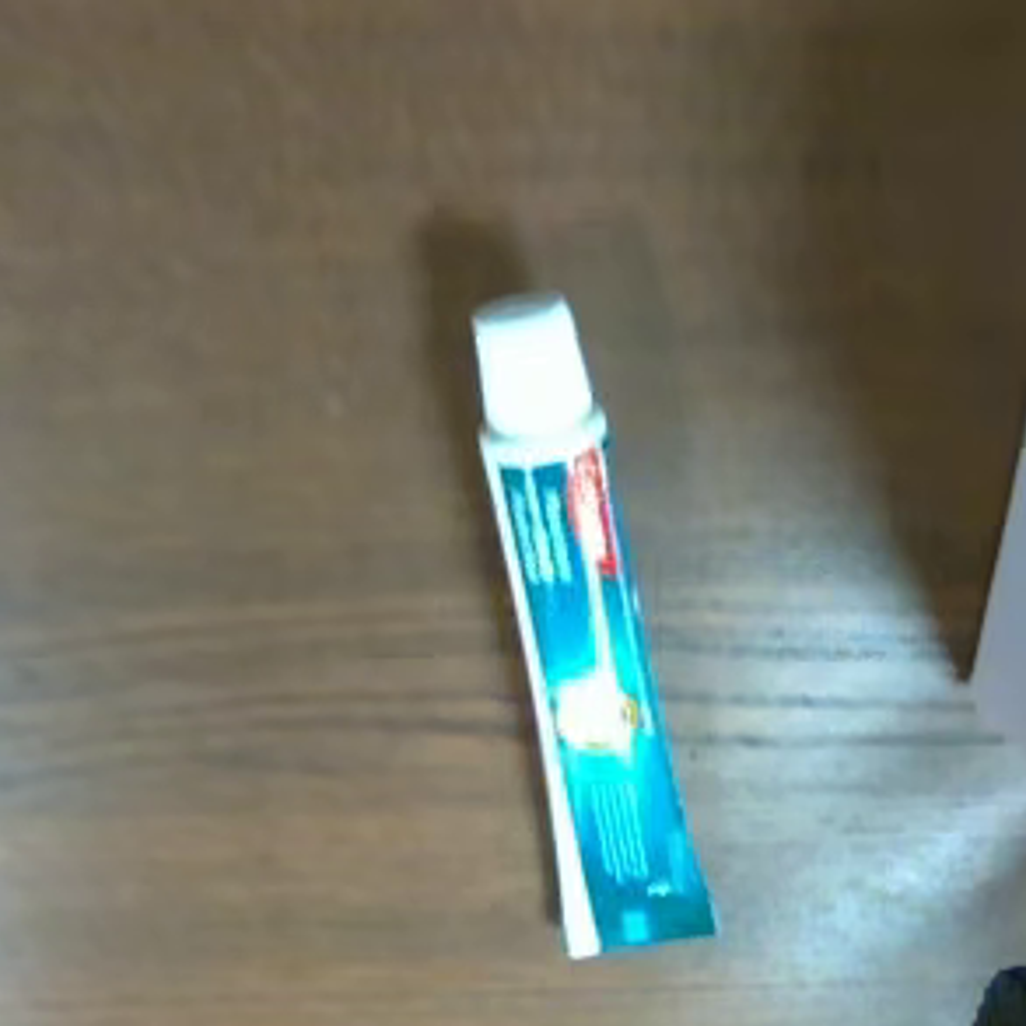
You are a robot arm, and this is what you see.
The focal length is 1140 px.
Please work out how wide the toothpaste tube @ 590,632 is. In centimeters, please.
2.2 centimeters
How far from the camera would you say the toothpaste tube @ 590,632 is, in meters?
0.205 meters
